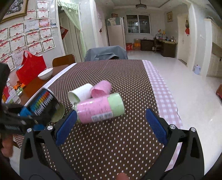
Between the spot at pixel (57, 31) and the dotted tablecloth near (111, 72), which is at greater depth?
The spot at pixel (57, 31)
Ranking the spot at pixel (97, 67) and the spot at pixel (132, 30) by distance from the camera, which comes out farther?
The spot at pixel (132, 30)
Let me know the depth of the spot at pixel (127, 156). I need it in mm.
139 millimeters
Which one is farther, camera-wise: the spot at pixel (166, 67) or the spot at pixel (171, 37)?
The spot at pixel (171, 37)
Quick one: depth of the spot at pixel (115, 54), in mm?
902 millimeters
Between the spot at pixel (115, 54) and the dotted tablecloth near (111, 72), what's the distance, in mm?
481 millimeters
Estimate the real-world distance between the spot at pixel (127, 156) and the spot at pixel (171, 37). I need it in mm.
4706 millimeters
